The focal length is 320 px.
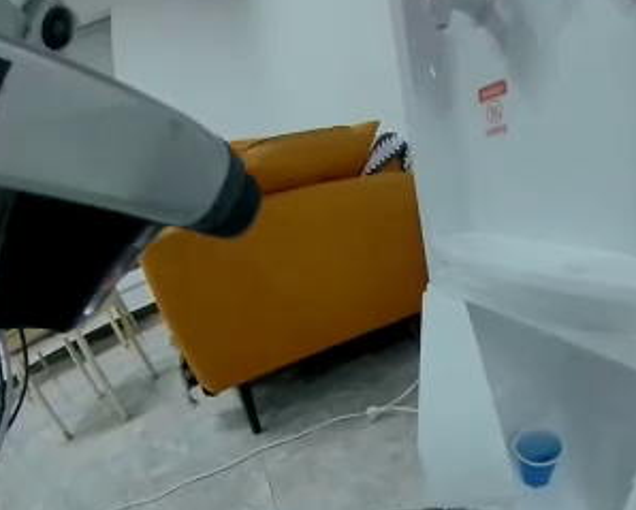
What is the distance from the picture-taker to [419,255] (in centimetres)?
87.2

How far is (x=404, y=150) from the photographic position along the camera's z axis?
2.918 feet

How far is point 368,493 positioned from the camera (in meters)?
0.491

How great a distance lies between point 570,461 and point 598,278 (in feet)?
1.207

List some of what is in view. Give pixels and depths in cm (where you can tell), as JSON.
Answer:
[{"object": "white water dispenser", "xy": [575, 73]}, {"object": "blue cup", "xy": [538, 455], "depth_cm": 30.9}, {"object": "orange sofa", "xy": [299, 244], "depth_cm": 78.4}]

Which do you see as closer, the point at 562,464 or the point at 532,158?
the point at 532,158

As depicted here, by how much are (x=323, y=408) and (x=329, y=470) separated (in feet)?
0.740

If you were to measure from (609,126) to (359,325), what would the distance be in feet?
2.472

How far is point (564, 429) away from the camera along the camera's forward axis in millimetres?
301

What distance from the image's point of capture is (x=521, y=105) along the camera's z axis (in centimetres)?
21.3

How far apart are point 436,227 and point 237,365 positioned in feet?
2.013

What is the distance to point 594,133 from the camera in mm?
157

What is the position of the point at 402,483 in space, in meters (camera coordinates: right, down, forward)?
(0.130, 0.417, 0.486)

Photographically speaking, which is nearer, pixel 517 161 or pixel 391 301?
pixel 517 161

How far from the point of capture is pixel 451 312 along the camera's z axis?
270 millimetres

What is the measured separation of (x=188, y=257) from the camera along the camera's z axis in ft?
2.370

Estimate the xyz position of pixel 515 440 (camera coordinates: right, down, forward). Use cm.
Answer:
(26.1, 25.1, 33.4)

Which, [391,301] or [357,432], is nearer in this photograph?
[357,432]
